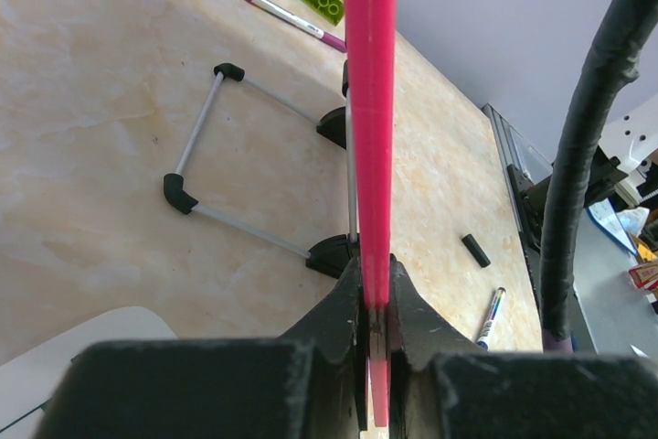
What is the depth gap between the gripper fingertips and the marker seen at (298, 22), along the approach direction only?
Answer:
15.2 inches
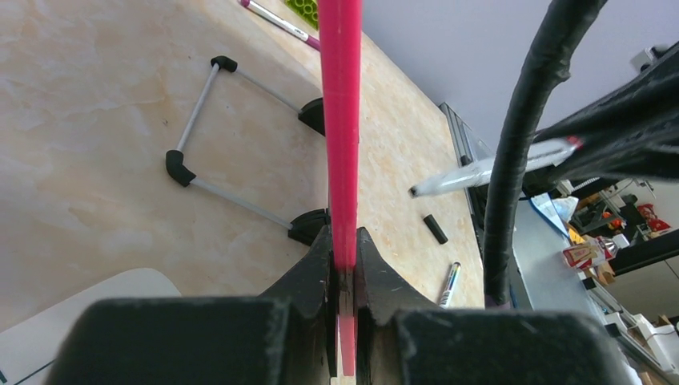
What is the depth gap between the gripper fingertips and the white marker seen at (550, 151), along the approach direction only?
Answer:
1.3 inches
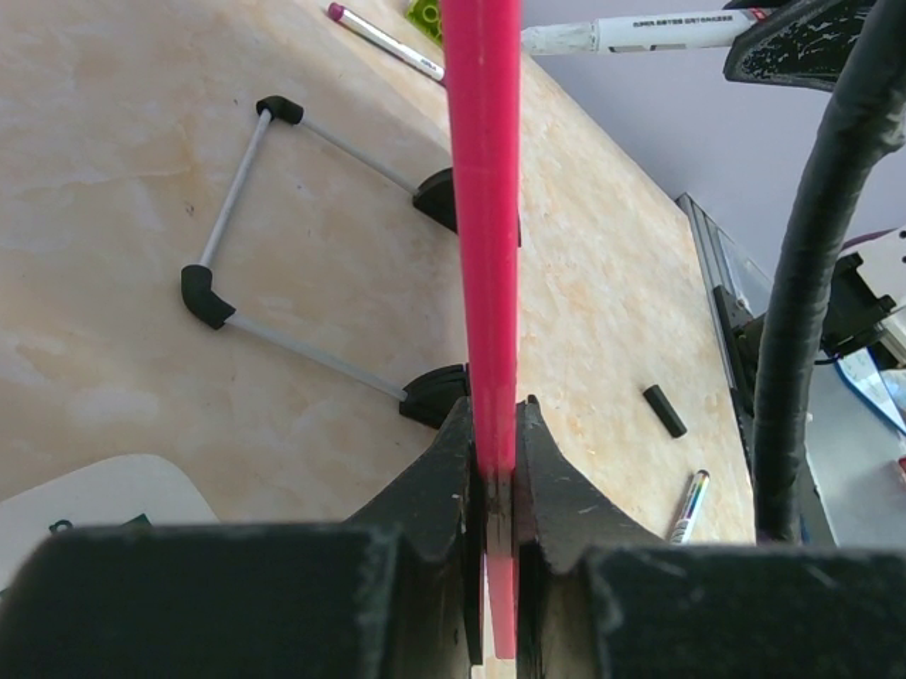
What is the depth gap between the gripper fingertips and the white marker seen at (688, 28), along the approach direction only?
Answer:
4.6 inches
